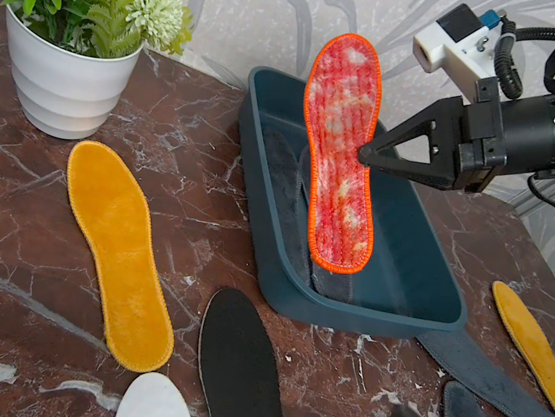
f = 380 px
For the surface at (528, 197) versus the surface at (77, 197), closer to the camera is the surface at (77, 197).
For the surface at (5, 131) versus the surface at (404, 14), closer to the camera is the surface at (5, 131).
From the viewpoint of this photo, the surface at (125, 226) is 35.8 centimeters away.
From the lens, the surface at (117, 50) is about 34.1 centimeters away.
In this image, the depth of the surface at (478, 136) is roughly 32.9 centimeters.
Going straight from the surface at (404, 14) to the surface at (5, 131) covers 58.3 centimeters.
